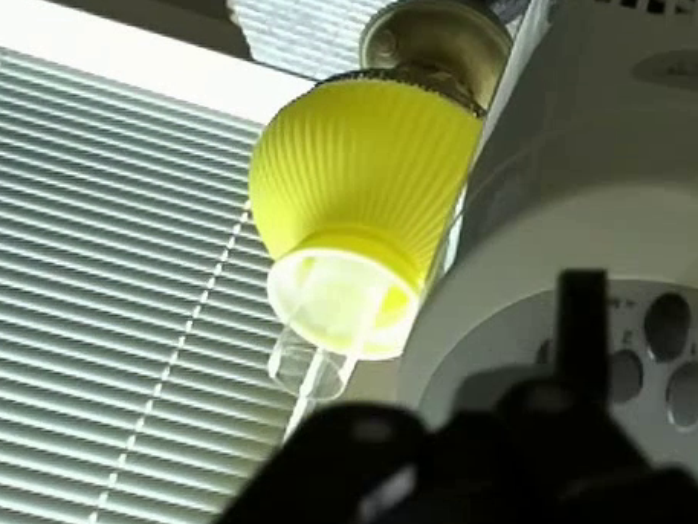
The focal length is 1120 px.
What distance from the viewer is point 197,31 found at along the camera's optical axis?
4.386 ft

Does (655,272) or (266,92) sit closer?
(655,272)

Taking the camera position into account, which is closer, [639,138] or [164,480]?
[639,138]

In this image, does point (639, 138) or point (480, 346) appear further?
point (480, 346)

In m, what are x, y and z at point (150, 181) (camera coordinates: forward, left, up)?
(1.248, 0.204, 0.087)

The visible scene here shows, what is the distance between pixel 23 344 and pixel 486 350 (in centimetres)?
87.0

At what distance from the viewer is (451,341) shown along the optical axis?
0.303 meters

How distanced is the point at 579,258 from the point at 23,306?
0.925 metres

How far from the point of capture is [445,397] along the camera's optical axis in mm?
315

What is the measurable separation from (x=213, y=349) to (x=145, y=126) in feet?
0.992

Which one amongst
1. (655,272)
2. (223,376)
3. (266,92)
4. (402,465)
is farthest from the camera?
(266,92)

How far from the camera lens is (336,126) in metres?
0.762

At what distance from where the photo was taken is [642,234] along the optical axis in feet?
0.888

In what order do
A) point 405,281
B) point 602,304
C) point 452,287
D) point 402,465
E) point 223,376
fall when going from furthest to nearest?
point 223,376
point 405,281
point 452,287
point 602,304
point 402,465

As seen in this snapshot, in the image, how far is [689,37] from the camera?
30.8 centimetres

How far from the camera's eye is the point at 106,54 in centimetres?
132.9

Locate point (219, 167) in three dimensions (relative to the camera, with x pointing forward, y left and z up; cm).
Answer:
(127.5, 13.7, 10.4)

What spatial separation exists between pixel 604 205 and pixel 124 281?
0.935m

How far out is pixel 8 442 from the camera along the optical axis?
1.046 metres

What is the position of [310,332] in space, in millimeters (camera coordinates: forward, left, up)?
(771, 23, -47)

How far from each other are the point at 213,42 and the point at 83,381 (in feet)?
1.427

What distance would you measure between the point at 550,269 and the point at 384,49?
25.18 inches

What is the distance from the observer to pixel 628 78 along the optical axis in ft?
0.981
